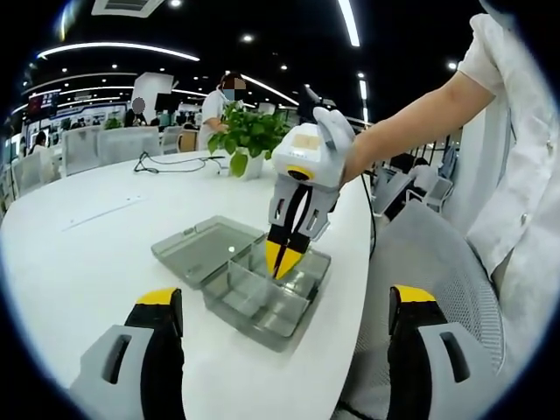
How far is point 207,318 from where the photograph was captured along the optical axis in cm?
17.9

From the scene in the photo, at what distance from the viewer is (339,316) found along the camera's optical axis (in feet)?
0.710

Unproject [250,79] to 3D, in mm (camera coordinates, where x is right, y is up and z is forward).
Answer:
(-981, 3816, 4379)

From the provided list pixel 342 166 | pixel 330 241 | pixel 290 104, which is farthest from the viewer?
pixel 290 104

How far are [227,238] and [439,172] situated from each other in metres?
2.549

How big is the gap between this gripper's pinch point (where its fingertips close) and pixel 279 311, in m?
0.115

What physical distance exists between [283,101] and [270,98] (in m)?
0.402

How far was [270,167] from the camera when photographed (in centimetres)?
101.3

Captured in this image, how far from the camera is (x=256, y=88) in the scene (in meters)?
4.822

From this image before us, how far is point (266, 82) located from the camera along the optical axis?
177.86 inches

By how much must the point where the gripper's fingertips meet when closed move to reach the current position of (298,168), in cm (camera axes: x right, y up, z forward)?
(1.0, 9.5, 4.8)

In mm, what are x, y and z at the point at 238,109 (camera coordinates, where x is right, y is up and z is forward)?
(-188, 408, 664)

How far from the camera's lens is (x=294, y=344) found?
0.170m

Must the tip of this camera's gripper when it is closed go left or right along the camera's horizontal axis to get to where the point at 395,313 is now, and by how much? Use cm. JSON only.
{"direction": "right", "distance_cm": 5.7}

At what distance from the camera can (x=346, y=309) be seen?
229 mm

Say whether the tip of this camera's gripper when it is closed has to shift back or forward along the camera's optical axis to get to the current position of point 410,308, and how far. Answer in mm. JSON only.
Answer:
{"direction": "back", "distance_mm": 48}

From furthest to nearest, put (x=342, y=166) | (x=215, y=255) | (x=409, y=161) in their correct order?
(x=409, y=161)
(x=215, y=255)
(x=342, y=166)

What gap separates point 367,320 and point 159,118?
414.9 centimetres

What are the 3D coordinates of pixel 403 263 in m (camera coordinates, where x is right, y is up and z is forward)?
(0.210, -0.096, 0.263)

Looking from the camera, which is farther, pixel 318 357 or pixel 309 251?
pixel 309 251

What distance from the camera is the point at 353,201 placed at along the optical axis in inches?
28.49

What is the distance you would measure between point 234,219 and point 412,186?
2.509m

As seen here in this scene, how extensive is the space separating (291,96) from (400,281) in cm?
596.3

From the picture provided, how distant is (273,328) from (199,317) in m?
0.091

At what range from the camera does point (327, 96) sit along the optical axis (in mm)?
4619

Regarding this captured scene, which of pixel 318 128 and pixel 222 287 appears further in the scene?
pixel 222 287
